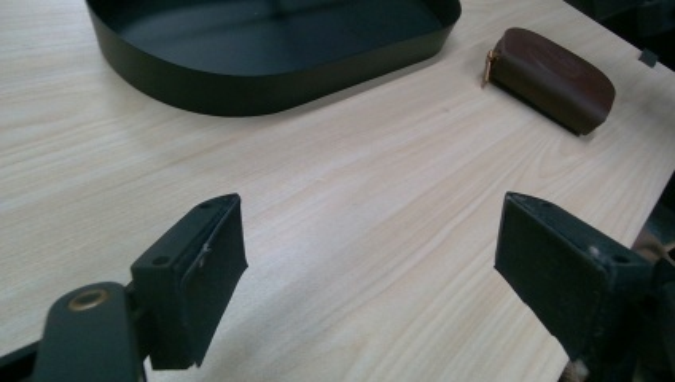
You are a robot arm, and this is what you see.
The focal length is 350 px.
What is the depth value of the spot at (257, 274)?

0.149 meters

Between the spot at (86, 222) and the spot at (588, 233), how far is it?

0.173 meters

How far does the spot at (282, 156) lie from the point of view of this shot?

0.191 meters

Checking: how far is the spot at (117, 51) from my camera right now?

0.178 meters

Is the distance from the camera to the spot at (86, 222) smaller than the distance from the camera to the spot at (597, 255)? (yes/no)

No

